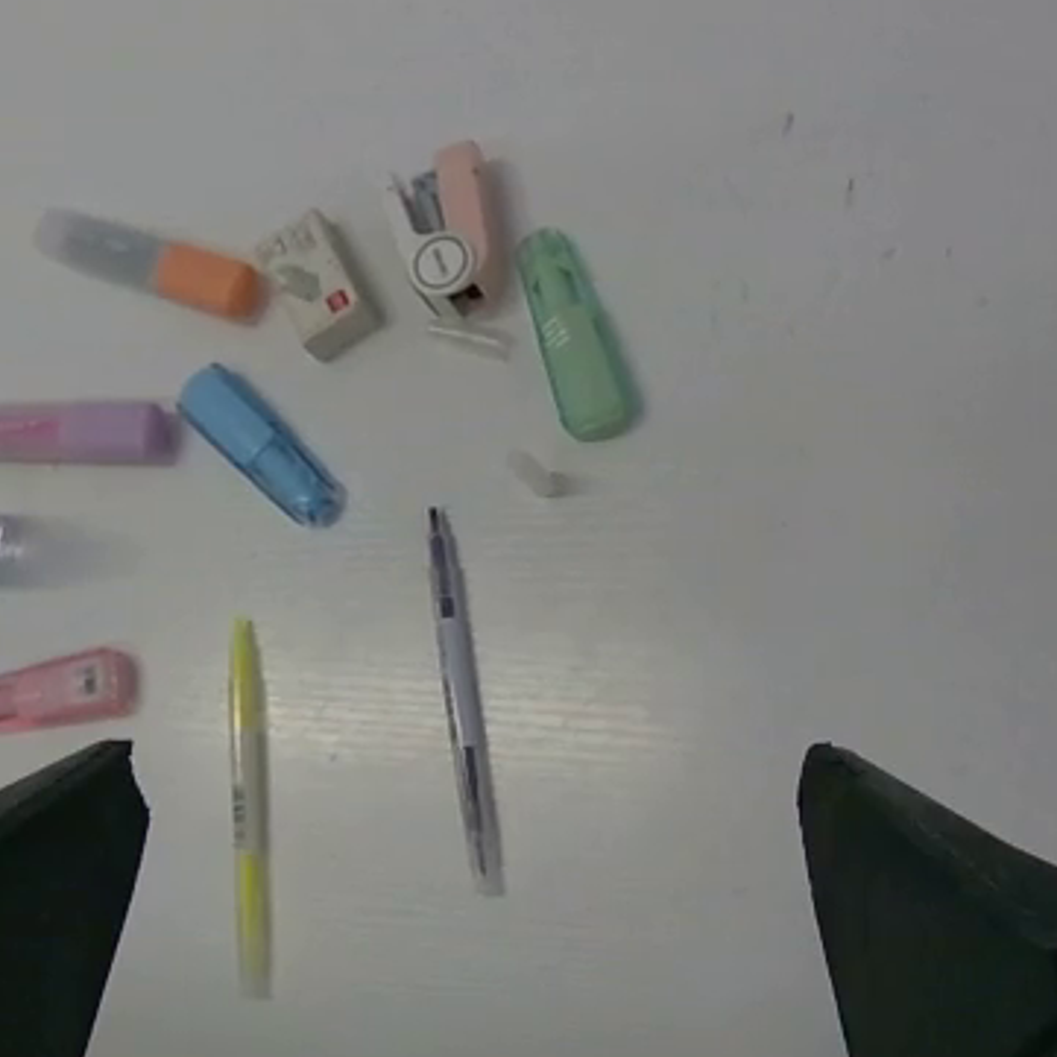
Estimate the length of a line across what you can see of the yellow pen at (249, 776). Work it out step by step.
Actual size ≈ 14.5 cm
Opposite edges: (244, 618), (256, 996)
Size in pixels = √((256 - 244)² + (996 - 618)²) = 378 px
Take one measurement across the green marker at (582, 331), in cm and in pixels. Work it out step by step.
Actual size ≈ 2.7 cm
Opposite edges: (539, 346), (608, 323)
Size in pixels = √((608 - 539)² + (346 - 323)²) = 73 px
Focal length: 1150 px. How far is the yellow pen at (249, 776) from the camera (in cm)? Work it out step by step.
Depth = focal length · actual size / size in pixels = 1150 · 14.5 / 378 = 44.1 cm
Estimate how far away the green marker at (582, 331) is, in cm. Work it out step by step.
Depth = focal length · actual size / size in pixels = 1150 · 2.7 / 73 = 42.5 cm
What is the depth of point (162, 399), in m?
0.486
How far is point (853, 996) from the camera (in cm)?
12.6
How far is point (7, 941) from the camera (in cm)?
11.0
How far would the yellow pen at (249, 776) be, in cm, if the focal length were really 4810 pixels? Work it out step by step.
Depth = focal length · actual size / size in pixels = 4810 · 14.5 / 378 = 184.5 cm
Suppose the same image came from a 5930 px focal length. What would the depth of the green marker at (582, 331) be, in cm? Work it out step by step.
Depth = focal length · actual size / size in pixels = 5930 · 2.7 / 73 = 219.3 cm
